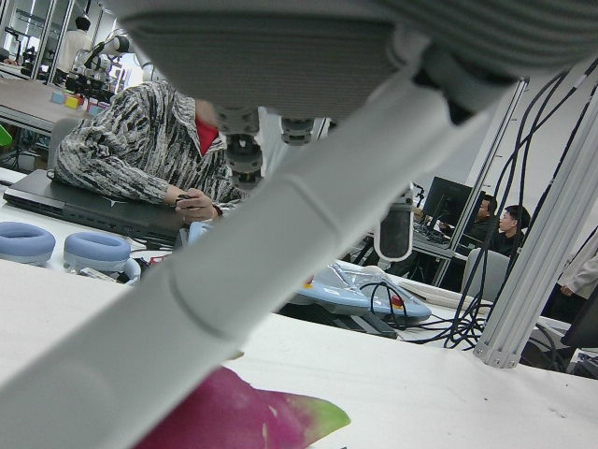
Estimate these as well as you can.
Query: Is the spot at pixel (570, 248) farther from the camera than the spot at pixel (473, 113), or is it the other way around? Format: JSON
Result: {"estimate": "spot at pixel (570, 248)"}
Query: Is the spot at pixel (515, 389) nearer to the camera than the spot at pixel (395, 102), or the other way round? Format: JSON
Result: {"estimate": "spot at pixel (395, 102)"}
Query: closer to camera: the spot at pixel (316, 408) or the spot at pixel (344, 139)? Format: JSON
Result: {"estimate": "spot at pixel (344, 139)"}
